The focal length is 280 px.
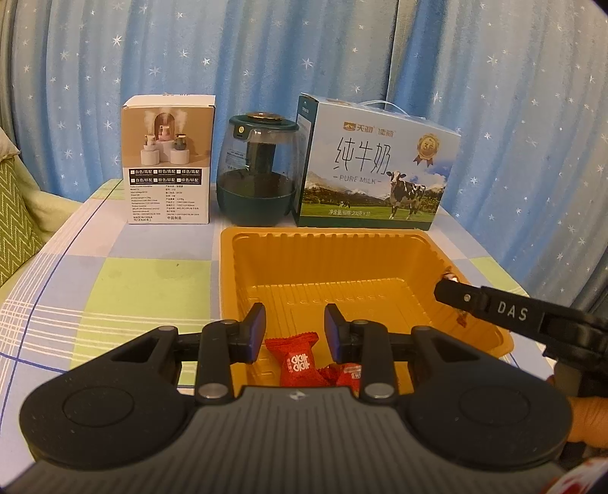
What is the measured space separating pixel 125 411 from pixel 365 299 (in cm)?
31.9

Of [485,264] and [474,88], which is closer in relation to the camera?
[485,264]

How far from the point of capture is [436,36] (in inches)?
18.30

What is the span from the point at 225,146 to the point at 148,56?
0.504m

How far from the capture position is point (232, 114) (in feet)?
2.119

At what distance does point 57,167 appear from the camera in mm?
760

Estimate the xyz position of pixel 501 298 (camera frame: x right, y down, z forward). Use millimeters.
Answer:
(112, 32, 123)

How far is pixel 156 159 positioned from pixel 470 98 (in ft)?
2.290

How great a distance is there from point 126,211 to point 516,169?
93.8cm

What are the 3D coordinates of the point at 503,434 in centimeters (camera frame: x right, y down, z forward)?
(4.3, 4.0, 3.6)

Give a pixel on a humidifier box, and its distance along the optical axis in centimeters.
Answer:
(169, 160), 35.7 centimeters

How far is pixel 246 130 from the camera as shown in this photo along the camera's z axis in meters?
0.359

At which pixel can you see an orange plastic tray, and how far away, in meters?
(342, 258), 0.343 meters

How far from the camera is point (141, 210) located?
38.5 cm

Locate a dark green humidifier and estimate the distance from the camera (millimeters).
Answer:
(258, 171), 397 millimeters

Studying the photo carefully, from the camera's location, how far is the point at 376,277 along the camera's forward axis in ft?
1.210

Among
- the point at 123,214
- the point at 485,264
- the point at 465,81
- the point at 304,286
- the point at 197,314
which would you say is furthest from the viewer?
the point at 465,81

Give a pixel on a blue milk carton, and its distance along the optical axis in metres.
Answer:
[374, 167], 0.428 metres

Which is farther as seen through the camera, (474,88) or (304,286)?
(474,88)

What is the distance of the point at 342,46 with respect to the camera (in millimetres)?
486

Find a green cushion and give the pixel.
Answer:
(17, 228)

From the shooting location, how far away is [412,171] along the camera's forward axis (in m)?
0.445
